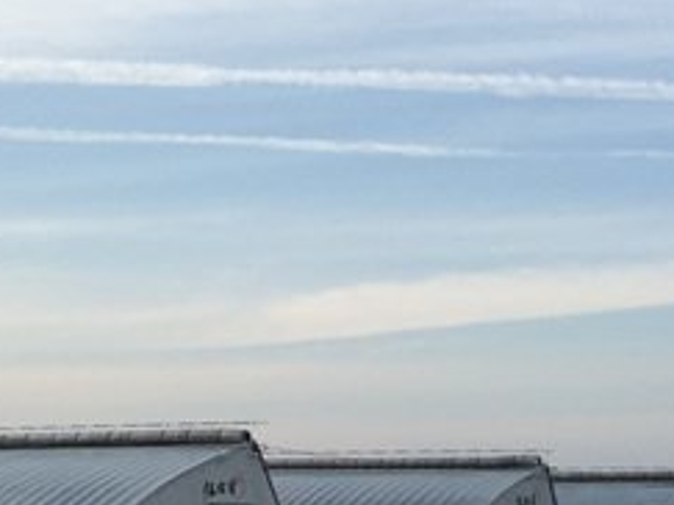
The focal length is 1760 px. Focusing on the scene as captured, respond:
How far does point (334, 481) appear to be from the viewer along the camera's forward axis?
70778mm

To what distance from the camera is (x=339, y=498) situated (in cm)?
6752

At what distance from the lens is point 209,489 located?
54.7m

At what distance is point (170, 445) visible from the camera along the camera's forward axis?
57.5 meters

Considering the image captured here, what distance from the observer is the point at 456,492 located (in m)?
66.5

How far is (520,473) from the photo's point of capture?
6839cm

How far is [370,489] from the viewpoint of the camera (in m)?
68.3
